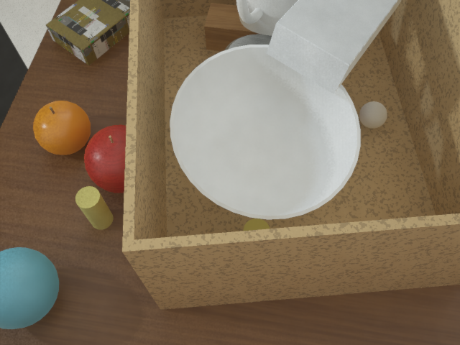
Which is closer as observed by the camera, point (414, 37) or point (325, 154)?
point (325, 154)

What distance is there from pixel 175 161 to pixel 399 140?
26.0 centimetres

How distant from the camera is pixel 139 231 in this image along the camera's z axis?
33.9 centimetres

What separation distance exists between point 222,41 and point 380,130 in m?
0.225

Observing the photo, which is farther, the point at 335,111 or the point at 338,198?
the point at 338,198

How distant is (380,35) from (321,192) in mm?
319

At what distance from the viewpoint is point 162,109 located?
0.552 metres

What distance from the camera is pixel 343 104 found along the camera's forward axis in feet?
1.404

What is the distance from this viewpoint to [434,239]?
343 millimetres

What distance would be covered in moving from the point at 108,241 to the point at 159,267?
167 mm

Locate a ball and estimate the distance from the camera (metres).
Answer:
(26, 287), 0.410 metres

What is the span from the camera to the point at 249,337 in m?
0.449

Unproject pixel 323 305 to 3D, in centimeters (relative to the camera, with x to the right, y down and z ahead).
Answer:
(9.1, 13.0, 46.2)

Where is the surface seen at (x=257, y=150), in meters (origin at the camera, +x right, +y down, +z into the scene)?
(0.025, -0.020, 0.431)

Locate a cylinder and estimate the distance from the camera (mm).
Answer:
[94, 208], 461 mm

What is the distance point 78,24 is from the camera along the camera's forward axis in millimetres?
610

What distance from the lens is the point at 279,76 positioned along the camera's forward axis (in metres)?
0.448

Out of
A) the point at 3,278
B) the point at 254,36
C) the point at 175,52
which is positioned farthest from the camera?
the point at 175,52

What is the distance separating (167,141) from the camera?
1.813ft
